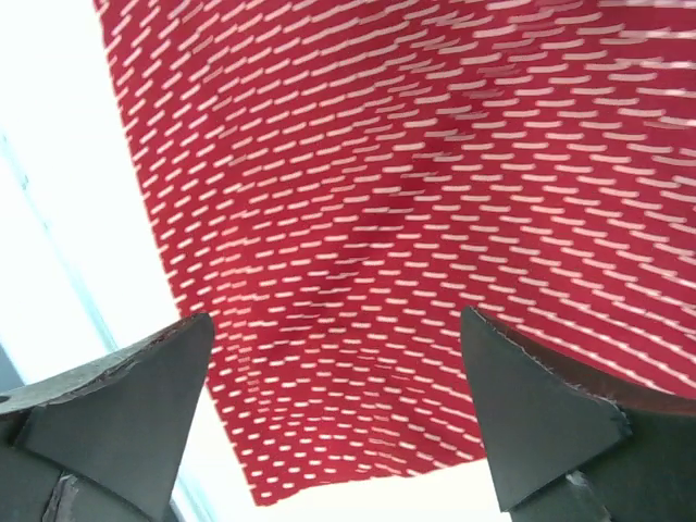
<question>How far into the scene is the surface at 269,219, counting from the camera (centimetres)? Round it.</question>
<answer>27</answer>
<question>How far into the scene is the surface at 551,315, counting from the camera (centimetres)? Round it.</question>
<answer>24</answer>
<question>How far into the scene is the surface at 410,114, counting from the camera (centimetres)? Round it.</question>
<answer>23</answer>
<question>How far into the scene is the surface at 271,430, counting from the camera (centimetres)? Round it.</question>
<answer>31</answer>
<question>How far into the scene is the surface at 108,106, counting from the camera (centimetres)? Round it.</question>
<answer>28</answer>
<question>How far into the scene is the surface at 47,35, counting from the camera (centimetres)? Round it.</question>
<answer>28</answer>
